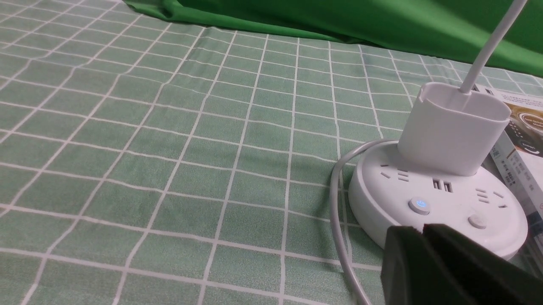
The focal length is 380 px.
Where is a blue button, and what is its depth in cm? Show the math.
Position in the image: (419, 203)
Endpoints: (409, 201), (429, 211)
Size in the image = √((429 - 409)² + (211 - 201)²) = 22 px
Physical size ≈ 1.6 cm
Distance from the camera = focal length · physical size / size in the image = 380 · 1.6 / 22 = 27.6 cm
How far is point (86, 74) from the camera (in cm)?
43.8
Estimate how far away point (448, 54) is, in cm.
61.5
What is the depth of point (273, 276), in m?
0.258
